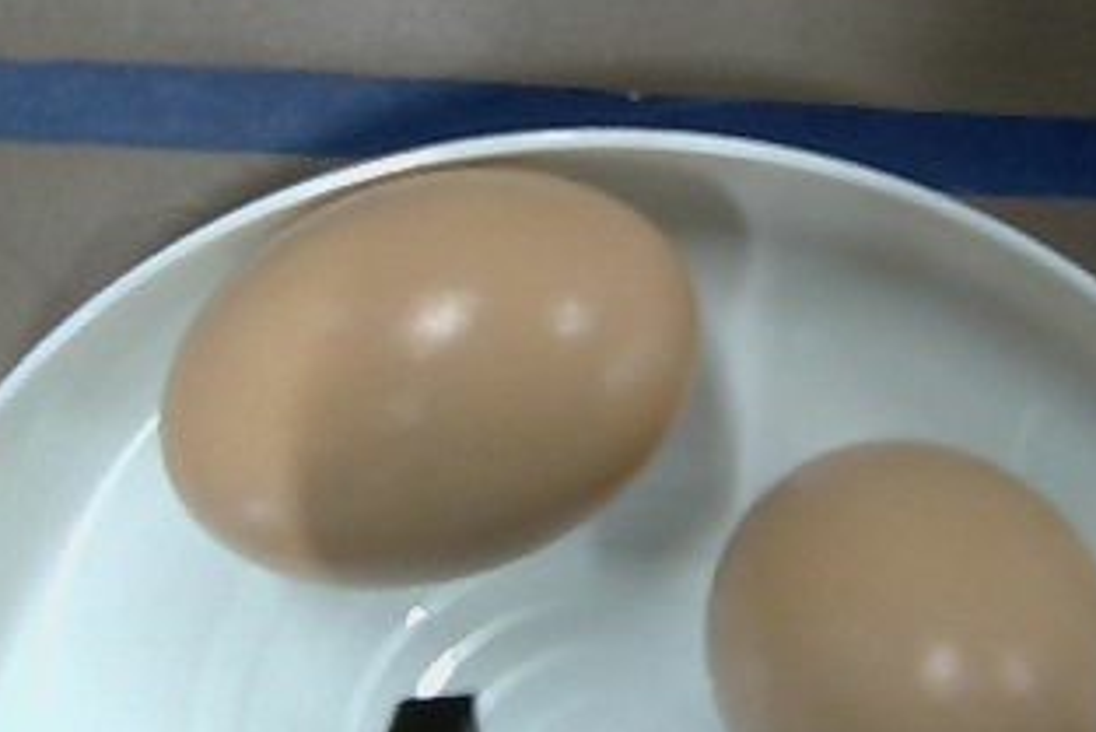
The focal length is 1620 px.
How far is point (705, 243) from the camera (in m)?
0.179
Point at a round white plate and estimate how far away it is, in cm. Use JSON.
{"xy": [110, 723], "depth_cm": 20.1}
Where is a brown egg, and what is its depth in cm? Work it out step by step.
Location: (453, 362)
Opposite edges: (166, 463), (691, 288)
Size in pixels = √((691 − 166)² + (463 − 288)²) = 553 px
True size ≈ 5.6 cm
Depth = focal length × true size / size in pixels = 1620 × 5.6 / 553 = 16.4 cm
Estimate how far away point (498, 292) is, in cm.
15.8
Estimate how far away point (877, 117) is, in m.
0.186
